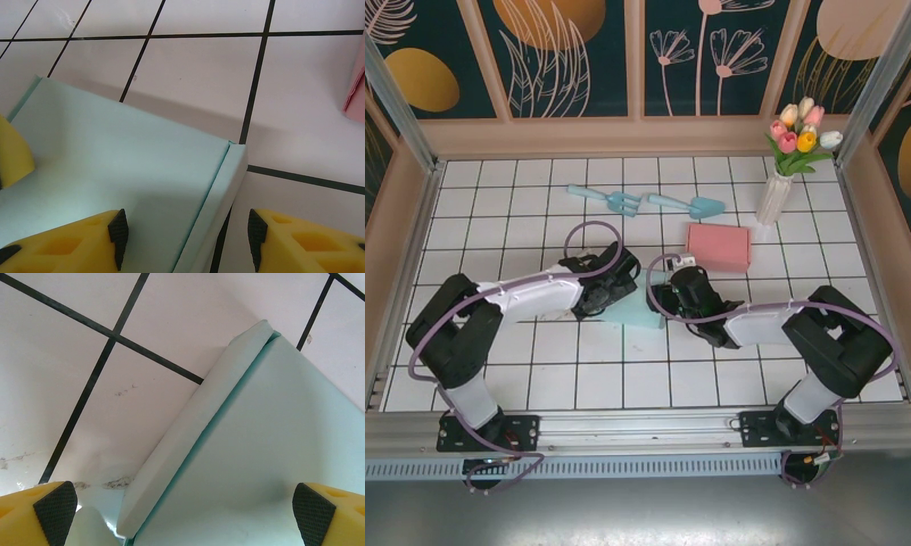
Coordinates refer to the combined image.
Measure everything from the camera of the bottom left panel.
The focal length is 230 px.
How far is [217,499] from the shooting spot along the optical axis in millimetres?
95

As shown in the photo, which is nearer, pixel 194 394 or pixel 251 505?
pixel 251 505

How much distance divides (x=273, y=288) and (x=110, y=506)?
0.514ft

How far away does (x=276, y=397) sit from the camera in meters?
0.09

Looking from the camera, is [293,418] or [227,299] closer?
[293,418]

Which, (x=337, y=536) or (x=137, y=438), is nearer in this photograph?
(x=337, y=536)

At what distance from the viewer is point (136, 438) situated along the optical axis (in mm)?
122

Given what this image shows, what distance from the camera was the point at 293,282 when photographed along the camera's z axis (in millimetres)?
135

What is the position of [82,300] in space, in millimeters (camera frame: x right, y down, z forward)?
(-49, -54, 111)

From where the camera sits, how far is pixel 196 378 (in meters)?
0.13

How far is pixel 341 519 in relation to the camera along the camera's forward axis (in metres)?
0.07

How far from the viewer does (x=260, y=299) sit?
0.431 ft

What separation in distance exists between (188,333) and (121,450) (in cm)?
7.3

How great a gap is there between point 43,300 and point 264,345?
0.10m

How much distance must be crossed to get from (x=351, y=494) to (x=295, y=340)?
9.6 centimetres

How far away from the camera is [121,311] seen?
115 millimetres

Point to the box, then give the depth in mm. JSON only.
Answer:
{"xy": [268, 444], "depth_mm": 93}

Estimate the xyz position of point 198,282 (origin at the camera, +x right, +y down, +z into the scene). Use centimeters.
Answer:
(0.9, -7.1, 12.3)
